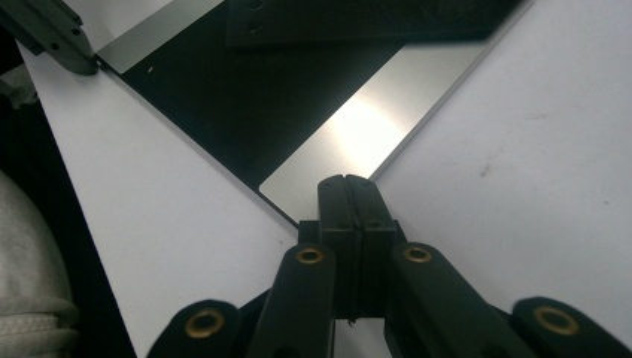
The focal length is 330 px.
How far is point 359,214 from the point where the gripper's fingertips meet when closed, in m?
0.034

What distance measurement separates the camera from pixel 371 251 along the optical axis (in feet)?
0.240

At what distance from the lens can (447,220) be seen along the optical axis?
0.358 ft

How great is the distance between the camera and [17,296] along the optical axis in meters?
0.154

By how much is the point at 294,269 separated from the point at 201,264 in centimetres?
6.1

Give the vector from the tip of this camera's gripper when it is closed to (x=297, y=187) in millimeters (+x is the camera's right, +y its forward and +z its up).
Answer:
(-16, 8, 3)

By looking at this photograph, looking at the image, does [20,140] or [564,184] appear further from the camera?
[20,140]

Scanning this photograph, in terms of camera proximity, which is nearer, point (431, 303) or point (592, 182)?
point (431, 303)

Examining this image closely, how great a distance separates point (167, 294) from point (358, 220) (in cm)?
7.4

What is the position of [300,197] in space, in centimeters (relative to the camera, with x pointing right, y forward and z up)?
(-0.6, 11.9, -0.7)

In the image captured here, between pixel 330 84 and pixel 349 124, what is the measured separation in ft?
0.060

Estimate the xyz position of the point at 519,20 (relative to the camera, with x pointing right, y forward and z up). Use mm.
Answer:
(95, 150, 74)

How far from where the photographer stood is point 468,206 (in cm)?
11.1

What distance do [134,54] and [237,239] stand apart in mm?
123

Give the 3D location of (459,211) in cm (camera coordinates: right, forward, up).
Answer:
(4.9, 11.0, -1.1)

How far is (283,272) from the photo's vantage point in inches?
2.48

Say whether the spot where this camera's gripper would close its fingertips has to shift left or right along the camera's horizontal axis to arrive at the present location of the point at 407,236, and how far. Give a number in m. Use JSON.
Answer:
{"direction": "right", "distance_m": 0.022}

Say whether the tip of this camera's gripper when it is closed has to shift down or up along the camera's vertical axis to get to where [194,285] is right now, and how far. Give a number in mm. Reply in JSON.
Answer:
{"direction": "down", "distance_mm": 29}

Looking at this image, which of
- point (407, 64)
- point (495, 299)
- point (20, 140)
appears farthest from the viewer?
point (20, 140)

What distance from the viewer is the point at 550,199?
108mm

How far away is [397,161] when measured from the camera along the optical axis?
12.2 centimetres

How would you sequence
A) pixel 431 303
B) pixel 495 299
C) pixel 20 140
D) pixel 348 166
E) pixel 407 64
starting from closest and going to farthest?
1. pixel 431 303
2. pixel 495 299
3. pixel 348 166
4. pixel 407 64
5. pixel 20 140

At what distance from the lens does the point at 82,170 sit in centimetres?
13.9

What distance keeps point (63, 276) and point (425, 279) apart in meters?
0.210

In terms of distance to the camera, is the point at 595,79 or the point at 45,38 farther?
the point at 45,38

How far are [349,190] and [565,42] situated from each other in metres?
0.128

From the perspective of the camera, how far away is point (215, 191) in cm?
12.5
